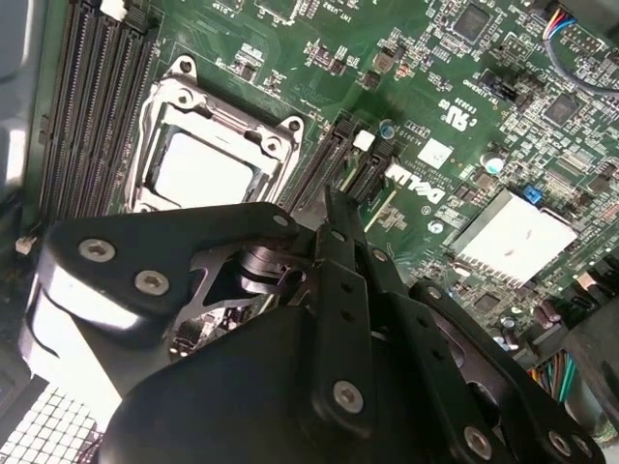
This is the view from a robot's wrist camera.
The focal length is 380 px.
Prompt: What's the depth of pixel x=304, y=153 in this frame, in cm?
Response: 19.2 cm.

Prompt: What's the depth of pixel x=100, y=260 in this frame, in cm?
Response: 7.2 cm.

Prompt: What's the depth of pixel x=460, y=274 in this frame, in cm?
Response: 22.5 cm.

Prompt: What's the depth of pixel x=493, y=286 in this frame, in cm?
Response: 22.8 cm.

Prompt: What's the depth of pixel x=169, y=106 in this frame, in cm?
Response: 17.9 cm.

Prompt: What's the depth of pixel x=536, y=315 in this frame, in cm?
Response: 23.3 cm.

